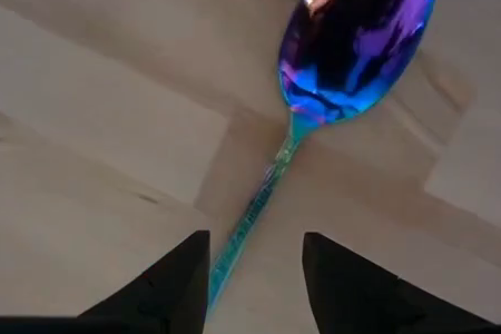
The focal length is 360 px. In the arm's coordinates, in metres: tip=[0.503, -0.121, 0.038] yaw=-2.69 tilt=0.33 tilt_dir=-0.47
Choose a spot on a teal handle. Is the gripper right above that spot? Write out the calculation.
Teal handle: at (224, 266)
Where the gripper would land: (275, 227)
Gap right in the image ≈ -0.022 m
Gap up in the image ≈ -0.017 m
Image right, in the arm's axes = (cos(yaw), sin(yaw)) = (cos(-2.69), sin(-2.69)) = (-0.900, -0.436)
Image up, in the arm's axes = (-sin(yaw), cos(yaw)) = (0.436, -0.900)
Move = gap right × image right + gap up × image up = -0.022 × (-0.900, -0.436) + (-0.017) × (0.436, -0.900) = (0.012, 0.025) m
Goal = tip + move = (0.503, -0.121) + (0.012, 0.025) = (0.515, -0.096) m
Distance to move = √(0.012² + 0.025²) = 0.028 m
Lined up (within 0.02 m)? 0.028 ≥ 0.02, so no
